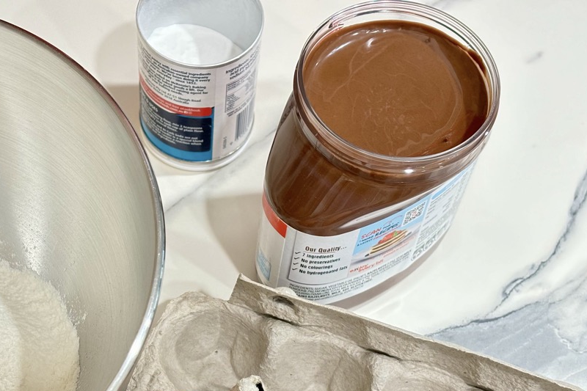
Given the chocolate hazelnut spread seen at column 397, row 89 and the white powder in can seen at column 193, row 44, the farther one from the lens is the white powder in can.
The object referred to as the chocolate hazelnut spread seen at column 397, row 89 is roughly 8 centimeters long.
